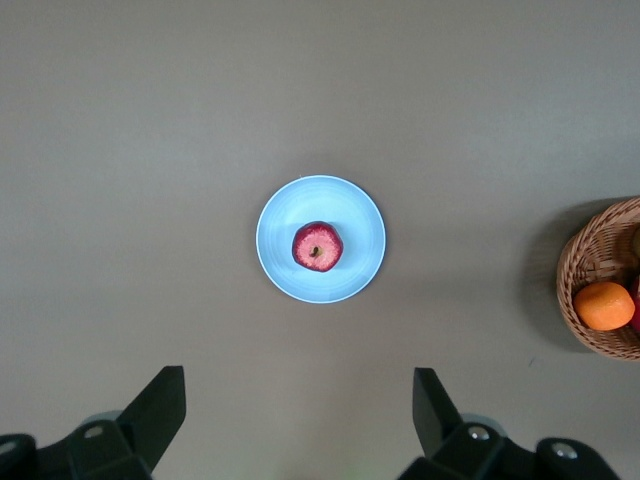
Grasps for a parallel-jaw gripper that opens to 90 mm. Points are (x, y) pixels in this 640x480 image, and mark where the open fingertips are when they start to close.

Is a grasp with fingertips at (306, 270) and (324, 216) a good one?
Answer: Yes

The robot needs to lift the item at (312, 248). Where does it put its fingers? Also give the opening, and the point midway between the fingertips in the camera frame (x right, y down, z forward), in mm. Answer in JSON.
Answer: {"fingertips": [[288, 237], [348, 252]], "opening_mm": 90, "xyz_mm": [-7, 1, 568]}

